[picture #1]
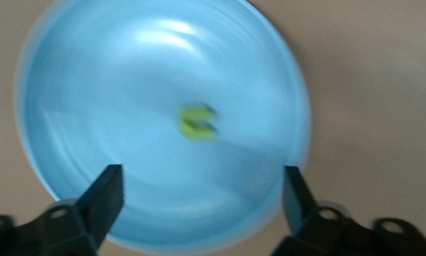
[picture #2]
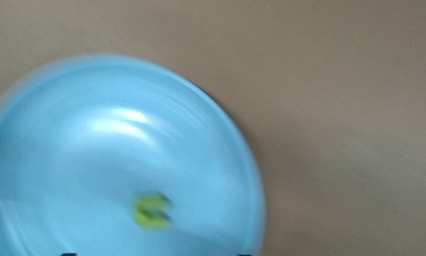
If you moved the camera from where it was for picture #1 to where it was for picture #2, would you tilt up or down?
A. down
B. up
B

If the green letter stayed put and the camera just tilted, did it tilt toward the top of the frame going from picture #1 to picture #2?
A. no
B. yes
B

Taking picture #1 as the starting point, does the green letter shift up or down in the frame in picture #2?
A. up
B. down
B

